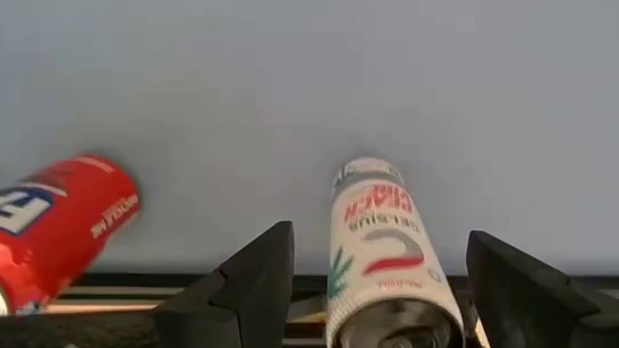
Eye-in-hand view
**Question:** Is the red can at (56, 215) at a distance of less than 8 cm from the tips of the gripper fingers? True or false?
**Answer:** False

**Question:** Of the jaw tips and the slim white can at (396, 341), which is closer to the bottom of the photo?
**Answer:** The slim white can at (396, 341)

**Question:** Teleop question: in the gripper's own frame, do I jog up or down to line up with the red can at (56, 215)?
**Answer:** Down

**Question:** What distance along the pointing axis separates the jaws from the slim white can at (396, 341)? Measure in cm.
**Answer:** 1.6 cm

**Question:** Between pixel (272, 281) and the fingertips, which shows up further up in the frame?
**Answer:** The fingertips

